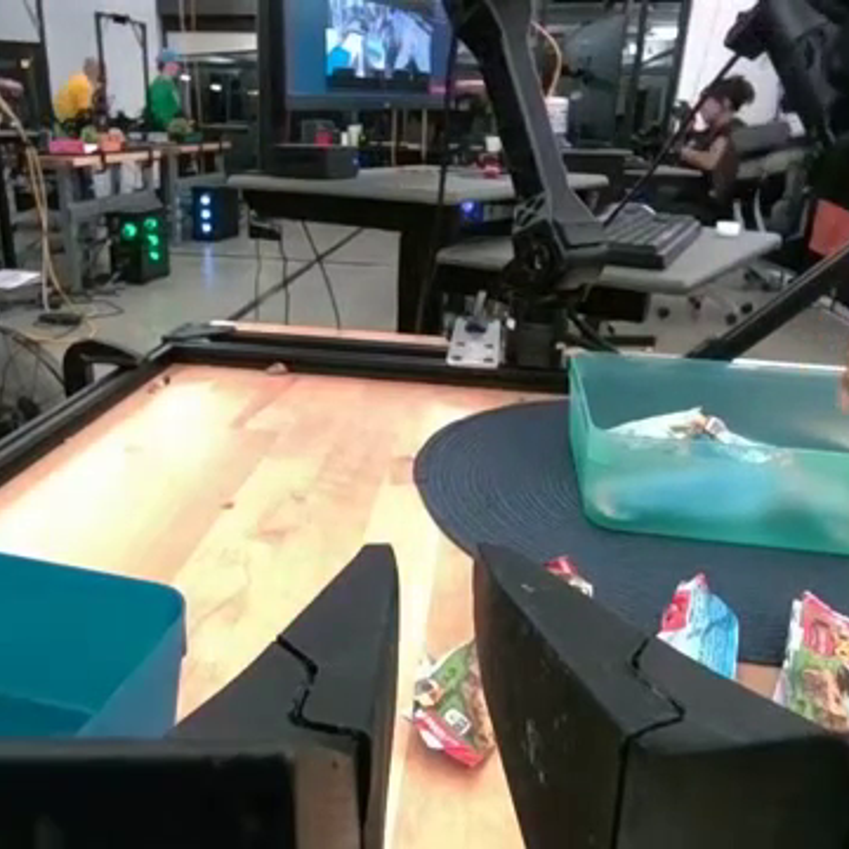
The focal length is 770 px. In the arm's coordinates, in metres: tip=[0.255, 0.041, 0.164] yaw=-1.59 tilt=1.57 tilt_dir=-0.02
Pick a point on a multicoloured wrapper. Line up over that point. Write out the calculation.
Multicoloured wrapper: pixel (831, 640)
Spot straight below the gripper: below the picture
Gap right in the picture ~ 0.213 m
Gap up in the picture ~ 0.198 m
Picture right, in the arm's axes = (cos(yaw), sin(yaw)) = (cos(-1.59), sin(-1.59)) = (-0.019, -1.000)
Picture up, in the arm's axes = (-sin(yaw), cos(yaw)) = (1.000, -0.019)
Move = gap right * picture right + gap up * picture up = 0.213 * (-0.019, -1.000) + 0.198 * (1.000, -0.019) = (0.194, -0.217) m
Target = tip + move = (0.255, 0.041) + (0.194, -0.217) = (0.449, -0.176) m
Distance to move = sqrt(0.194**2 + (-0.217)**2) = 0.291 m
Lined up before the move (within 0.02 m)? 0.291 >= 0.02, so no
